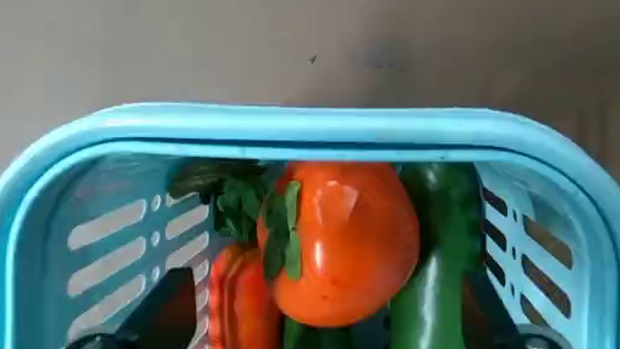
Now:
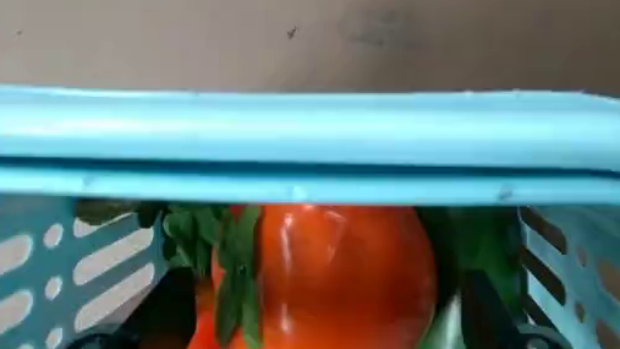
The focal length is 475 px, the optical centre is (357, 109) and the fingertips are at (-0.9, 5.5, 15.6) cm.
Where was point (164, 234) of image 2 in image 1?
[217, 210]
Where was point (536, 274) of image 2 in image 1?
[491, 236]
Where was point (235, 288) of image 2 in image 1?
[279, 239]
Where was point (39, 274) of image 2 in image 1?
[148, 228]
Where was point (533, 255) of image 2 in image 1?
[490, 223]
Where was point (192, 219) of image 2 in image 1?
[238, 199]
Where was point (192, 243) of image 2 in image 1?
[238, 216]
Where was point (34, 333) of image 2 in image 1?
[145, 267]
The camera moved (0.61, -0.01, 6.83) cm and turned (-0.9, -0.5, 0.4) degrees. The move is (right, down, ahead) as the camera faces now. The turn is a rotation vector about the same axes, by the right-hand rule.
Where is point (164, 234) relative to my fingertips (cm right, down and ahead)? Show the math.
In image 1: (217, 210)
Lens distortion: small
Without the rotation = (217, 210) rotated by (0.9, 0.5, -0.4) degrees = (223, 203)
Parallax in x = 223 - 164 = 59 px
Pixels from centre = 223 - 357 = -134 px
Depth = (focal length * move right - pixels from centre * move ahead) / parallax = (475 * 0.61 - (-134) * 6.83) / 59 = (289.75 - (-915.22)) / 59 = 1204.97 / 59 = 20.4 cm
Right of the camera = (x - centre x) * depth / focal length = (164 - 357) * 20.4 / 475 = -8.3 cm
Down from the camera = (y - centre y) * depth / focal length = (234 - 109) * 20.4 / 475 = 5.4 cm
Offset = (right, down, depth) - fingertips = (-8.3, 5.4, 20.4) - (-0.9, 5.5, 15.6) = (-7.4, -0.1, 4.8) cm
Between the fingers? no
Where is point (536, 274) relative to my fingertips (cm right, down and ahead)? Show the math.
In image 1: (491, 236)
Lens distortion: small
Without the rotation = (491, 236) rotated by (0.9, 0.5, -0.4) degrees = (496, 227)
Parallax in y = 227 - 274 = -47 px
Pixels from centre = 227 - 109 = 118 px
Depth = (focal length * move down - pixels from centre * move ahead) / parallax = (475 * (-0.01) - 118 * 6.83) / (-47) = (-4.75 - 805.94) / (-47) = -810.69 / (-47) = 17.2 cm
Right of the camera = (x - centre x) * depth / focal length = (536 - 357) * 17.2 / 475 = 6.5 cm
Down from the camera = (y - centre y) * depth / focal length = (274 - 109) * 17.2 / 475 = 6.0 cm
Offset = (right, down, depth) - fingertips = (6.5, 6.0, 17.2) - (-0.9, 5.5, 15.6) = (7.4, 0.5, 1.6) cm
Between the fingers? no
